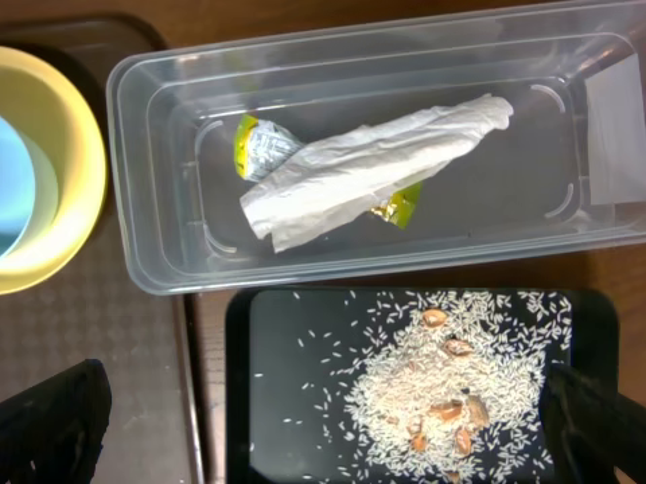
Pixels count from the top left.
Which one's further back, the surface at [442, 163] or the surface at [47, 408]? Use a full sentence.
Comparing how far the surface at [442, 163] and the surface at [47, 408] are from the camera, the farther is the surface at [442, 163].
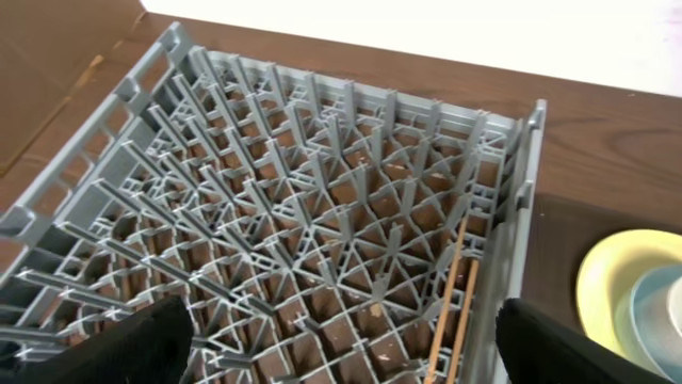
Which one's further back, the surface at [111, 38] or the surface at [204, 330]? Use a full sentence.
Comparing how far the surface at [111, 38] and the surface at [204, 330] are from the camera, the farther is the surface at [111, 38].
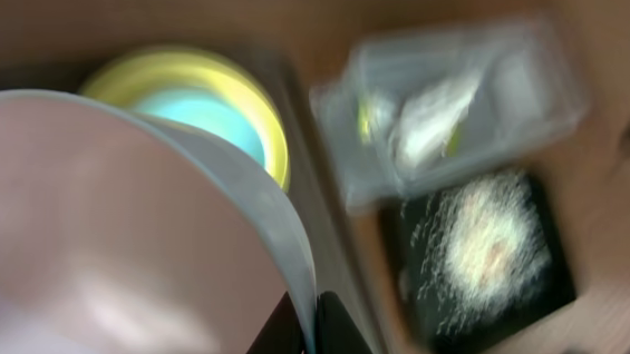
Which one's further back, the surface at [211, 50] or the surface at [473, 203]? Use a full sentence.
Comparing how far the surface at [211, 50] and the surface at [473, 203] are from the camera, the farther is the surface at [473, 203].
